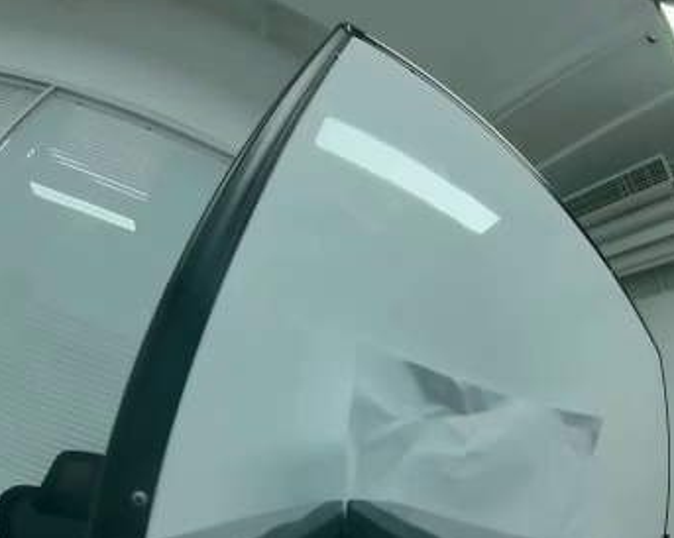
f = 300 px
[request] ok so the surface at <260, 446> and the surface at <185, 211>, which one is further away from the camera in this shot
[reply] The surface at <185, 211>.
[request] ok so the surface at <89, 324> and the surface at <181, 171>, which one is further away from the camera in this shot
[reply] The surface at <181, 171>.
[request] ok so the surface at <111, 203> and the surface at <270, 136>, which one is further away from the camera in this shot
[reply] The surface at <111, 203>.
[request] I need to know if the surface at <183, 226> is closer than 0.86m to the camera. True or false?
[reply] false
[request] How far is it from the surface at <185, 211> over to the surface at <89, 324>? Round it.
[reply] Approximately 0.56m.
